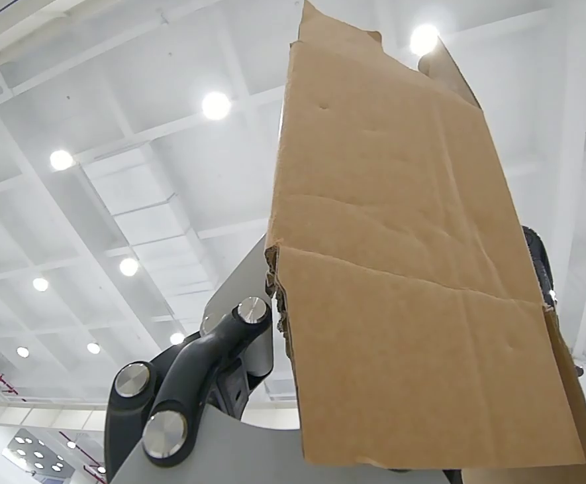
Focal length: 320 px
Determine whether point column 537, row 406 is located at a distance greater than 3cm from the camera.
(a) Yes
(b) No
a
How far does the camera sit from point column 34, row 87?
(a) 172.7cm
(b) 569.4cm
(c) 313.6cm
c
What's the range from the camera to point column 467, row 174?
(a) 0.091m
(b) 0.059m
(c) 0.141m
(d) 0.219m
a
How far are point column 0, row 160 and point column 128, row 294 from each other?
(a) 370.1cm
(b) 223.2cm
b
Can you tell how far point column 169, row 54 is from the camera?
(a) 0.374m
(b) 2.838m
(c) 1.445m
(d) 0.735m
b
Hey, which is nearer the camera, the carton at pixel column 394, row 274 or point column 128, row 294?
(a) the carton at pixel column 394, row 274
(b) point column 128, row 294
a
